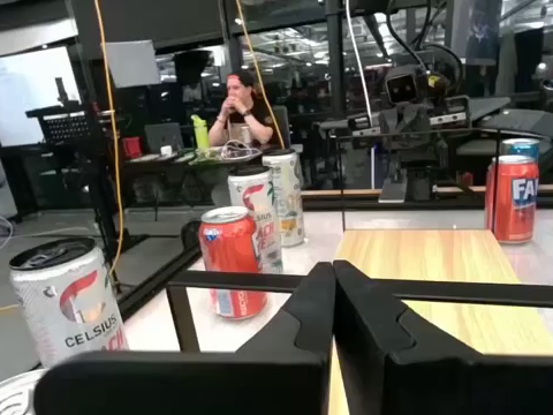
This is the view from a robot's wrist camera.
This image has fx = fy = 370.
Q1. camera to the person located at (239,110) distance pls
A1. roughly 2.74 metres

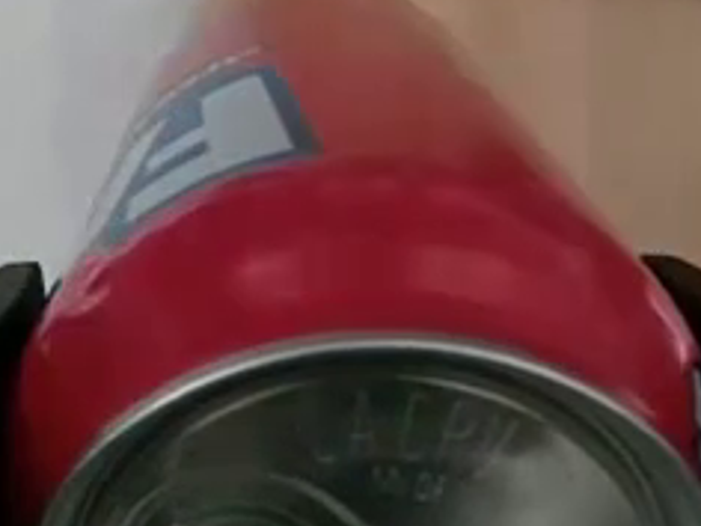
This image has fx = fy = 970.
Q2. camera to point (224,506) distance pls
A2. roughly 0.07 metres

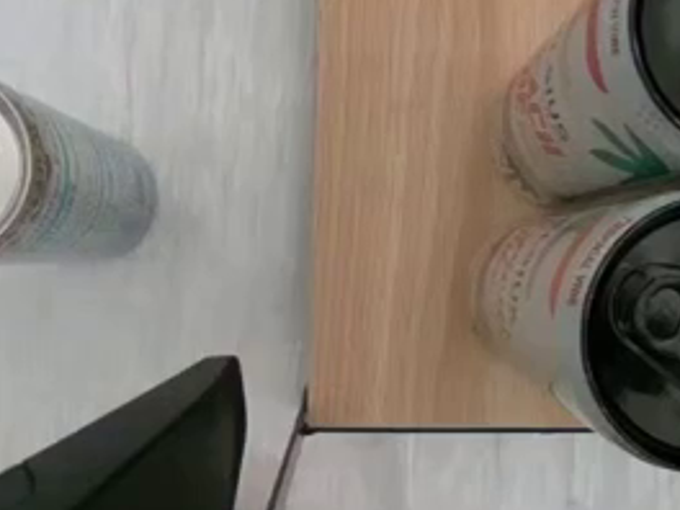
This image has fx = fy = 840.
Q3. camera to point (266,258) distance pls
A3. roughly 0.36 metres

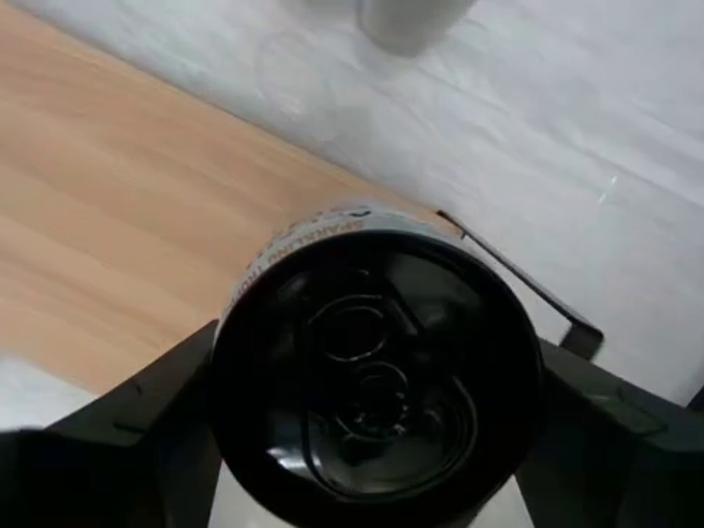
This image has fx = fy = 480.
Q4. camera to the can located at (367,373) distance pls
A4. roughly 0.08 metres

